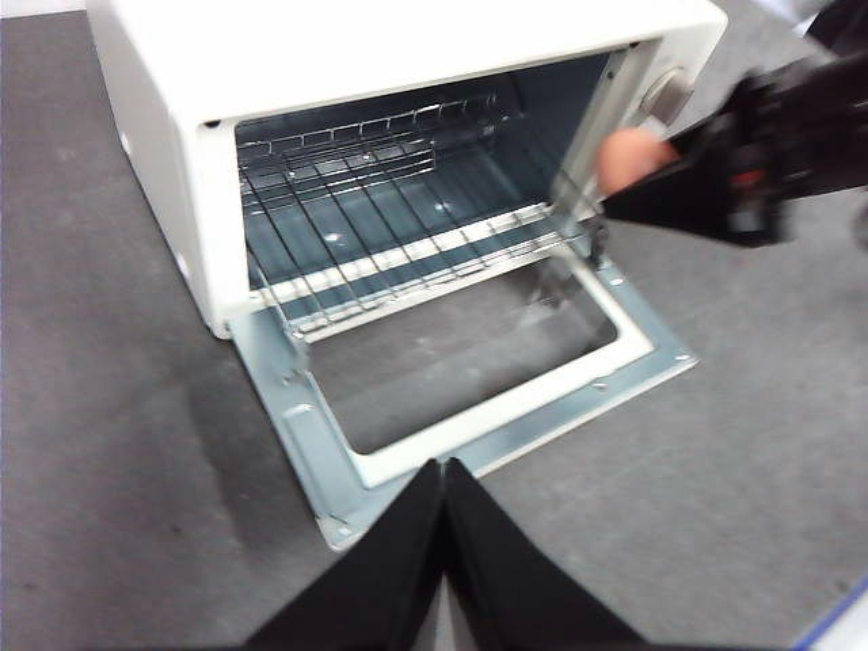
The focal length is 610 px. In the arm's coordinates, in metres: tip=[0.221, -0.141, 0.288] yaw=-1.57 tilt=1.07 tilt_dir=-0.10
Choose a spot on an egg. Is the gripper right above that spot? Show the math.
Egg: at (634, 156)
Going straight down, the gripper lands: below the picture
Gap right in the picture ≈ 0.130 m
Gap up in the picture ≈ 0.259 m
Picture right, in the arm's axes = (cos(yaw), sin(yaw)) = (cos(-1.57), sin(-1.57)) = (0.001, -1.000)
Picture up, in the arm's axes = (-sin(yaw), cos(yaw)) = (1.000, 0.001)
Move = gap right × picture right + gap up × picture up = 0.130 × (0.001, -1.000) + 0.259 × (1.000, 0.001) = (0.259, -0.130) m
Goal = tip + move = (0.221, -0.141) + (0.259, -0.130) = (0.480, -0.271) m
Length of the move = √(0.259² + (-0.130)²) = 0.290 m
Lined up (within 0.02 m)? 0.290 ≥ 0.02, so no
